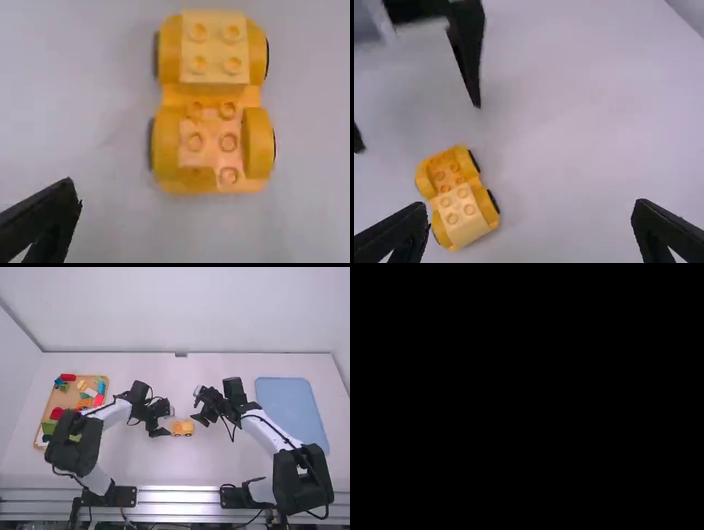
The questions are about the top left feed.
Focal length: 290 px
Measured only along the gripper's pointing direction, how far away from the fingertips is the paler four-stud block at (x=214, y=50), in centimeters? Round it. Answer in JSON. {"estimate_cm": 7}
